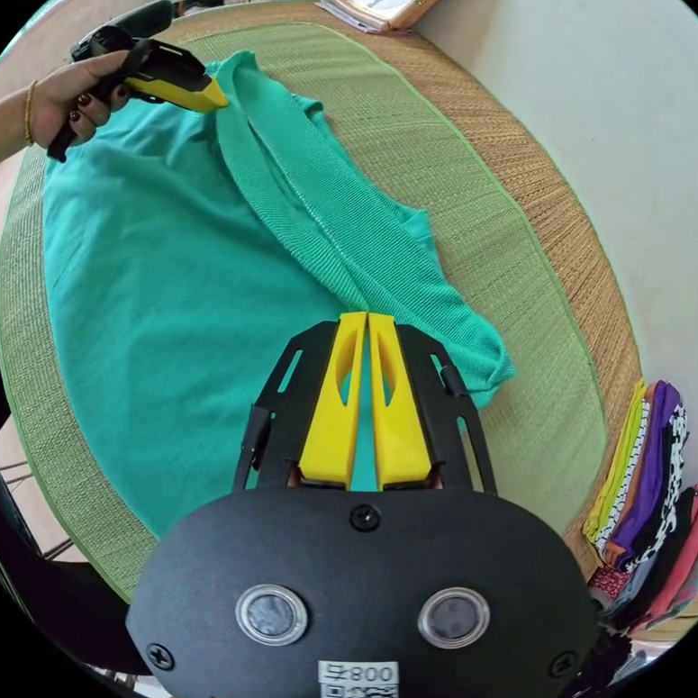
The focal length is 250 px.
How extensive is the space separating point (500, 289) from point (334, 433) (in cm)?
29.1

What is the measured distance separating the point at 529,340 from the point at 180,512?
0.423 metres

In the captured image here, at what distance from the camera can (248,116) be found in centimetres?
20.0

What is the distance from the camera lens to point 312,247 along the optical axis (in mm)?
205

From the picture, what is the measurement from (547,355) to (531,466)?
151mm

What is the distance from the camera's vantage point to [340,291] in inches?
7.88

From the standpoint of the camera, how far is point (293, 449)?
0.067 m

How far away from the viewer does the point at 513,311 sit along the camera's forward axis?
27.1 cm

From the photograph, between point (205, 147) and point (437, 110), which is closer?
point (205, 147)

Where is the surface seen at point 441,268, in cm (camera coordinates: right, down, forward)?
(9.9, -8.5, 25.0)

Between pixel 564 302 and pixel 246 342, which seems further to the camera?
pixel 564 302

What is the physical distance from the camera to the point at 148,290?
180 millimetres

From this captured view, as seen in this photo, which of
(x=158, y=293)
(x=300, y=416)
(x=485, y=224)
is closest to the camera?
(x=300, y=416)

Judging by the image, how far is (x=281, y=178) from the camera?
0.690 ft

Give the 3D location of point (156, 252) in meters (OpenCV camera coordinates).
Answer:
(-0.178, -0.082, 0.181)

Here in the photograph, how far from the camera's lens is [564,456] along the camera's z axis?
27.1 cm

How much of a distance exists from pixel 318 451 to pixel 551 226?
0.491 m

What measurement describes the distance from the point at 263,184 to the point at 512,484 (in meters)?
0.434

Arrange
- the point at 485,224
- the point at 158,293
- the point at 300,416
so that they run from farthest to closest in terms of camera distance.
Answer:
the point at 485,224
the point at 158,293
the point at 300,416

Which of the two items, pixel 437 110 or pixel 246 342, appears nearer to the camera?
pixel 246 342

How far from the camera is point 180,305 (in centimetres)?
18.6

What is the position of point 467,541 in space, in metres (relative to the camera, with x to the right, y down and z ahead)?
(0.024, 0.042, 0.041)

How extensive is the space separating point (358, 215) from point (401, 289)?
84 millimetres
